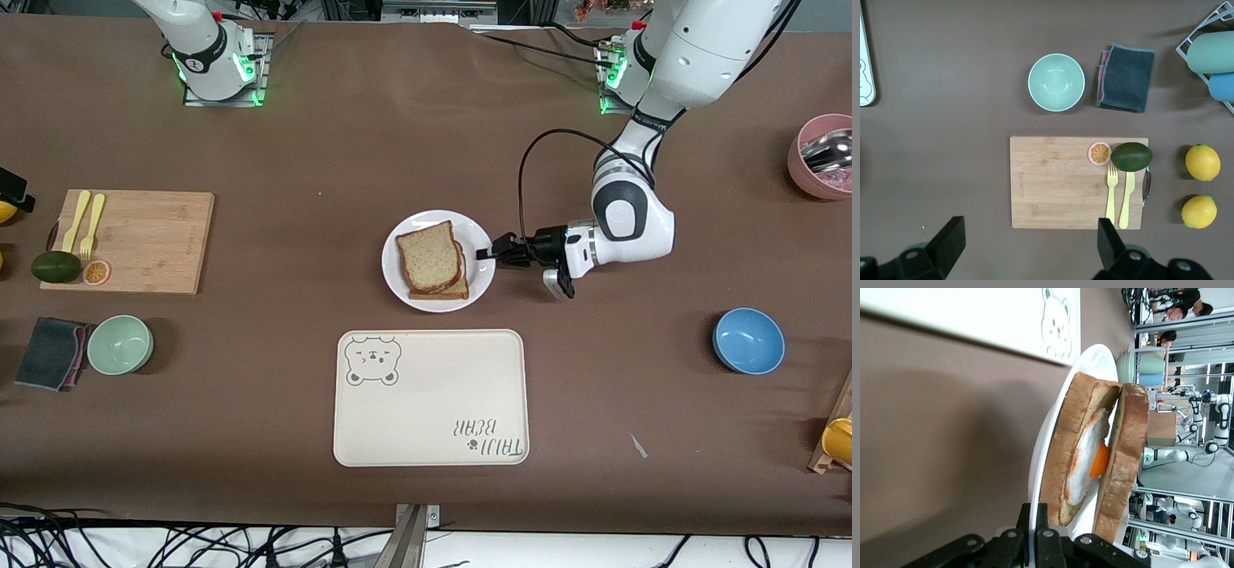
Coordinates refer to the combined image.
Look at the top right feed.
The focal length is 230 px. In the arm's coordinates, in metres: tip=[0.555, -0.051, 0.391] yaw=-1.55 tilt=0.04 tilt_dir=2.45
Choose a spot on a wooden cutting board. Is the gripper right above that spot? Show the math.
Wooden cutting board: pixel (1076, 184)
Going straight down, the gripper lands at: (1046, 142)
Error right in the picture ~ 0.073 m
Error up in the picture ~ -0.106 m
Picture right, in the arm's axes = (cos(yaw), sin(yaw)) = (cos(-1.55), sin(-1.55)) = (0.021, -1.000)
Picture up, in the arm's axes = (-sin(yaw), cos(yaw)) = (1.000, 0.021)
Move = error right * picture right + error up * picture up = 0.073 * (0.021, -1.000) + (-0.106) * (1.000, 0.021) = (-0.104, -0.075) m
Target = tip + move = (0.555, -0.051) + (-0.104, -0.075) = (0.451, -0.126) m
Length of the move = sqrt((-0.104)**2 + (-0.075)**2) = 0.128 m
Lined up (within 0.02 m)? 0.128 >= 0.02, so no
